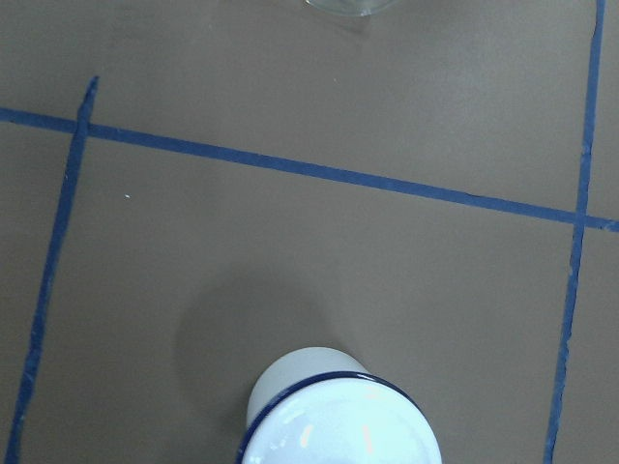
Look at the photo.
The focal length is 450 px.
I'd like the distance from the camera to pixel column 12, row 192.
0.311 meters
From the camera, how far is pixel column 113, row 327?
0.318 meters
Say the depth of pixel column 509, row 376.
0.361 meters
